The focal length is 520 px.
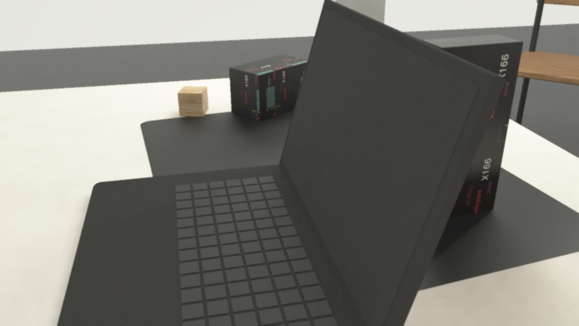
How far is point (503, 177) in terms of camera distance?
2.080ft

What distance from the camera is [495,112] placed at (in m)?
0.511

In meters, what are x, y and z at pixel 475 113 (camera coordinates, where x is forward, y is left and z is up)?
(0.293, -0.104, 0.028)

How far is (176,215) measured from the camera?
1.744 feet

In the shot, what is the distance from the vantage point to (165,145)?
0.730 metres

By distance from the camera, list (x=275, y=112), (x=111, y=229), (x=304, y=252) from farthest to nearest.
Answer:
(x=275, y=112) → (x=111, y=229) → (x=304, y=252)

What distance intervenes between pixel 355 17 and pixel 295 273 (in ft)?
0.781

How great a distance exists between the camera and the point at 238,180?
1.971 feet

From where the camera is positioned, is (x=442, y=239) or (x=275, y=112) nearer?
(x=442, y=239)

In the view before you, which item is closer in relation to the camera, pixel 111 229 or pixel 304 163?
pixel 111 229

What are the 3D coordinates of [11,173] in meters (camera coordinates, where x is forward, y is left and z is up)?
(0.654, 0.347, -0.013)

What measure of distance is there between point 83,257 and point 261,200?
18.5 cm

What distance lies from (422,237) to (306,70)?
319 millimetres

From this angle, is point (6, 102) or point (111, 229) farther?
point (6, 102)

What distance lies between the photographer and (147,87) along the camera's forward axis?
0.992 metres

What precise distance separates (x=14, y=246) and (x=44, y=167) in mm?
188

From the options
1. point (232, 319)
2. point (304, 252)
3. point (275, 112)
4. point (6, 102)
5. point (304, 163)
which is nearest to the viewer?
point (232, 319)

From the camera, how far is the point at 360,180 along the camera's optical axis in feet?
1.374

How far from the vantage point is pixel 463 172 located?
0.995 ft

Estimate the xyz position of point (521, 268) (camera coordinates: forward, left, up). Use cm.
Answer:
(46.8, -20.7, -9.5)

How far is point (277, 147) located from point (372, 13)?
0.236 m

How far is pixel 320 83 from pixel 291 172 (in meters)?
0.109

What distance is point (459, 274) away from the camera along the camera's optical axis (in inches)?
18.10
